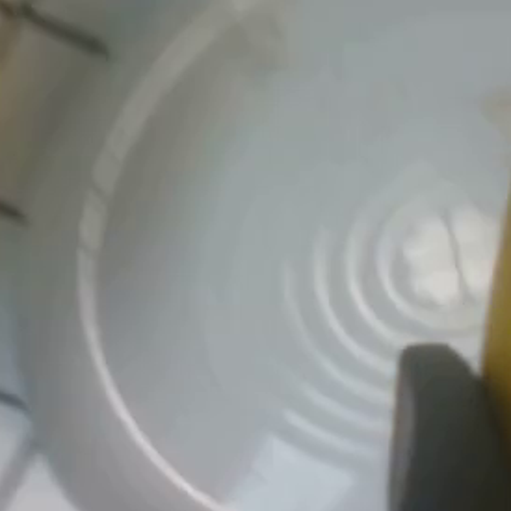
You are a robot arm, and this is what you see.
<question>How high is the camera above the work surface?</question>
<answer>It's 22.9 centimeters up.</answer>
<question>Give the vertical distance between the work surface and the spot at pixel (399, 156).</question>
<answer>It's 0.0 centimeters up.</answer>
